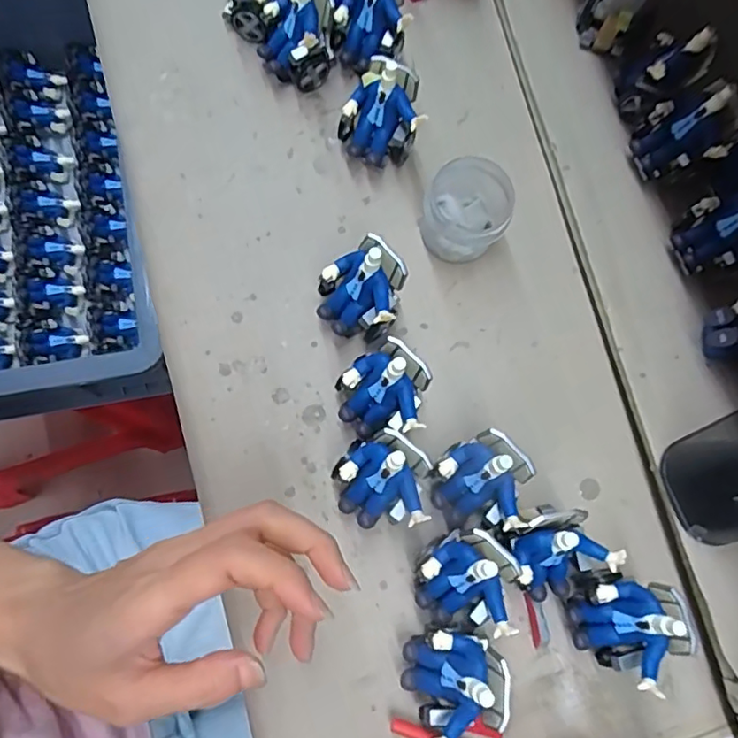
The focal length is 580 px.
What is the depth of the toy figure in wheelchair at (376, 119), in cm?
37.1
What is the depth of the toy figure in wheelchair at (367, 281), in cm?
34.5
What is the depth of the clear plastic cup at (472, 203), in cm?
36.7
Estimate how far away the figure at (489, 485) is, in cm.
32.2
